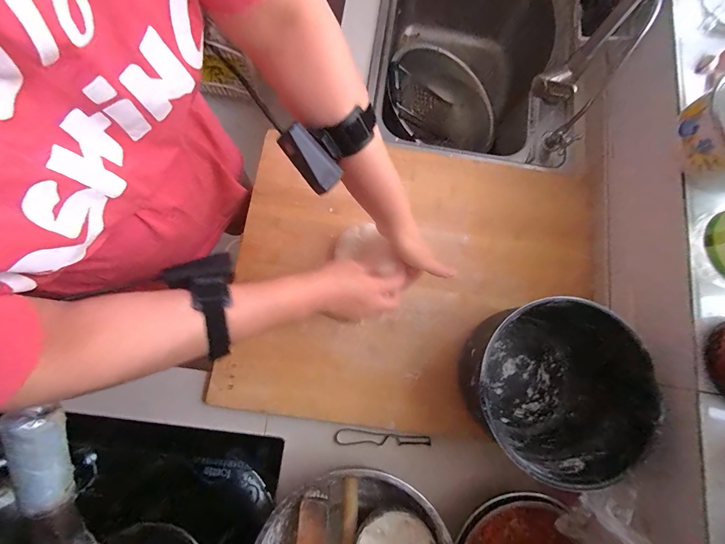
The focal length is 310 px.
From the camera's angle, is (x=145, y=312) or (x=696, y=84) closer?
(x=145, y=312)

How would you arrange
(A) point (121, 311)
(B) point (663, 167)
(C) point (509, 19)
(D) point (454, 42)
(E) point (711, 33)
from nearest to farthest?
(A) point (121, 311) < (E) point (711, 33) < (B) point (663, 167) < (C) point (509, 19) < (D) point (454, 42)

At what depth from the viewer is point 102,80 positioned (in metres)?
0.208

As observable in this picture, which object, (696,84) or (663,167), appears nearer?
(696,84)

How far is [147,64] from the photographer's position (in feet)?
0.738

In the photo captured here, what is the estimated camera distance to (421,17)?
912 millimetres

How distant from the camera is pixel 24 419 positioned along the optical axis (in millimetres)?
284

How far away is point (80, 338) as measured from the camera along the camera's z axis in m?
0.244

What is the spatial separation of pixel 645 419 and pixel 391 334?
366mm

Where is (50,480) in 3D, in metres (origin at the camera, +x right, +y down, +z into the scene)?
(-0.296, 0.197, 0.296)

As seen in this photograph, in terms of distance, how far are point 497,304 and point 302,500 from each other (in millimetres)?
444

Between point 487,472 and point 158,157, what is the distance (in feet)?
2.004

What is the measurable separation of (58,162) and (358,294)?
29.2cm

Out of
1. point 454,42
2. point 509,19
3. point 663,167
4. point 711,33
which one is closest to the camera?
point 711,33

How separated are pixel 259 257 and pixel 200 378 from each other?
0.744 feet

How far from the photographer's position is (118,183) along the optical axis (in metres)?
0.261

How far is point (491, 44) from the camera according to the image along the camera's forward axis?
3.014ft

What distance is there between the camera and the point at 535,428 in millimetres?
524

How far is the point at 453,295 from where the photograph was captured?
0.554 m

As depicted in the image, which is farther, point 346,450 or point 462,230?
point 462,230

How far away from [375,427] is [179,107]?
0.500 m

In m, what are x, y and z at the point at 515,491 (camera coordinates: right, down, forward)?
(0.231, 0.331, 0.473)

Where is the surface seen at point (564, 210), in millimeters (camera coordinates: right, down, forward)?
(387, -118, 600)
